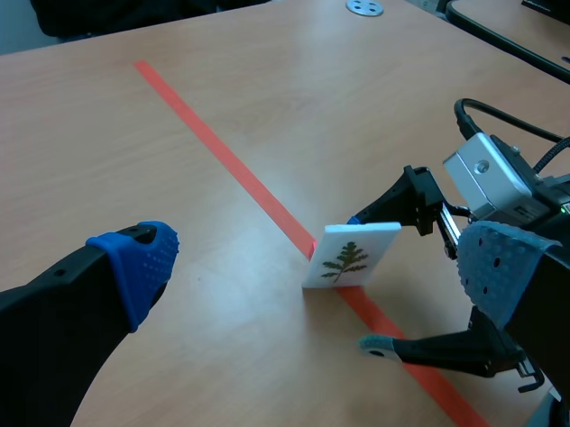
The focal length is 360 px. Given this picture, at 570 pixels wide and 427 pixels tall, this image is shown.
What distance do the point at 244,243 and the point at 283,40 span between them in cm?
35.5

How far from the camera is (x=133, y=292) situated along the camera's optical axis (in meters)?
0.091

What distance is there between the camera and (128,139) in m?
0.384

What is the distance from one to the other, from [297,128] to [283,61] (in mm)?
138

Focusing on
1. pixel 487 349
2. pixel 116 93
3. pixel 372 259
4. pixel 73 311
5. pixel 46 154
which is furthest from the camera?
pixel 116 93

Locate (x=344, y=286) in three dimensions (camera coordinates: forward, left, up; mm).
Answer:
(304, -51, -63)

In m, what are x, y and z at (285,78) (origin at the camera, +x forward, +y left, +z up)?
(0.475, -0.001, 0.179)

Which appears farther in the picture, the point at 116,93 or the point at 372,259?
the point at 116,93

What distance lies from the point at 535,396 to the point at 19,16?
1.003 metres

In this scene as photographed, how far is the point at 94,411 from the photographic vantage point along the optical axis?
0.763 ft

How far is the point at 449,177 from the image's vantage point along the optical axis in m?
0.401

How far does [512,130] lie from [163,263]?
1.712ft

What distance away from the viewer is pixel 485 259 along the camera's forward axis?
0.091 metres

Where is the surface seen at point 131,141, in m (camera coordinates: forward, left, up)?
(0.382, 0.165, 0.077)

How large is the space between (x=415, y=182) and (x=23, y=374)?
240 millimetres

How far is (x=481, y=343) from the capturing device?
0.627 ft

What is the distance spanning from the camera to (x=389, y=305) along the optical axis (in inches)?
11.75

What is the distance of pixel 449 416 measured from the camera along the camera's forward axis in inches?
9.87

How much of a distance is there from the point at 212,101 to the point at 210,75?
0.177 feet

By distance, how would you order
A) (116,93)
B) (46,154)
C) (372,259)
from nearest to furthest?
1. (372,259)
2. (46,154)
3. (116,93)

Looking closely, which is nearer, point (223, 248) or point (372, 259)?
point (372, 259)

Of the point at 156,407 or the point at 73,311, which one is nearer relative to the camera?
the point at 73,311

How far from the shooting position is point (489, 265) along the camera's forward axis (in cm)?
9.0
